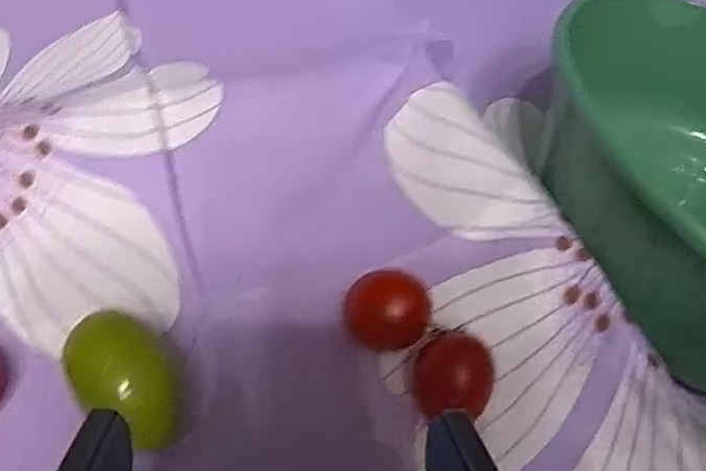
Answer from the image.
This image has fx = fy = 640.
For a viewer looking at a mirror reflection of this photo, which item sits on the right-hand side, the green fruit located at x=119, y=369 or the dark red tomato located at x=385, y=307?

the green fruit

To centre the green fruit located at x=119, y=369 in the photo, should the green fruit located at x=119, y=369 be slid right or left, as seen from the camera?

right

